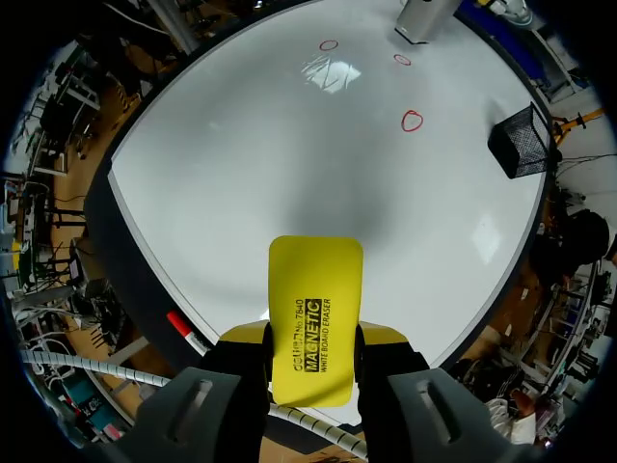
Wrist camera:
- Give me the range from the camera to the spot at (308,107). Round it.
- 8 inches.
- What distance is there between the spot at (270,187) and the spot at (359,67)? Round it.
- 8 inches.
- i need the depth for the spot at (359,67)
Round it.
- 8 inches.
